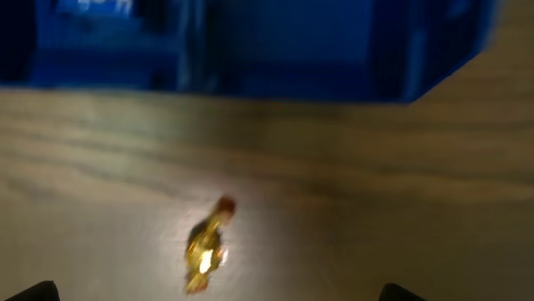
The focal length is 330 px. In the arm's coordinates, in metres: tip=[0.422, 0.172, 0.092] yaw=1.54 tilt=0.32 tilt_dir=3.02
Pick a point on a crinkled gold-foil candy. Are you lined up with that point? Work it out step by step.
Crinkled gold-foil candy: at (207, 249)
Spot straight below the gripper: (219, 200)
Error right in the image ≈ -0.007 m
Error up in the image ≈ -0.026 m
Image right, in the arm's axes = (cos(yaw), sin(yaw)) = (cos(1.54), sin(1.54)) = (0.031, 1.000)
Image up, in the arm's axes = (-sin(yaw), cos(yaw)) = (-1.000, 0.031)
Move = error right * image right + error up * image up = -0.007 * (0.031, 1.000) + (-0.026) * (-1.000, 0.031) = (0.026, -0.008) m
Goal = tip + move = (0.422, 0.172) + (0.026, -0.008) = (0.448, 0.164) m
Distance to move = sqrt(0.026^2 + (-0.008)^2) = 0.027 m
Lined up (within 0.02 m)? 0.027 >= 0.02, so no
